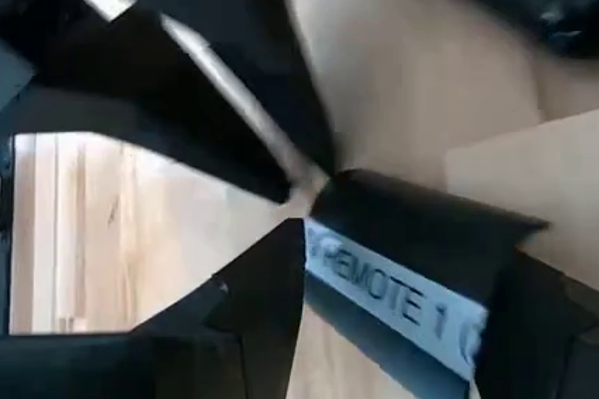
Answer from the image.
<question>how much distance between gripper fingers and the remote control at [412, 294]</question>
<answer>2 centimeters</answer>
